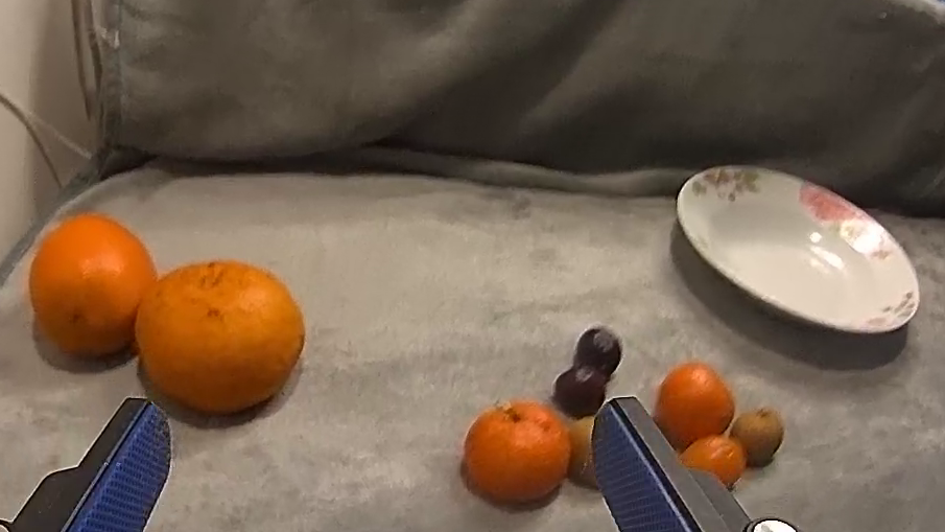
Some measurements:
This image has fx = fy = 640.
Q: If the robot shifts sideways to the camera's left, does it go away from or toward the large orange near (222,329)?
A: toward
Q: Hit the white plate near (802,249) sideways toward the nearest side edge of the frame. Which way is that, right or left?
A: right
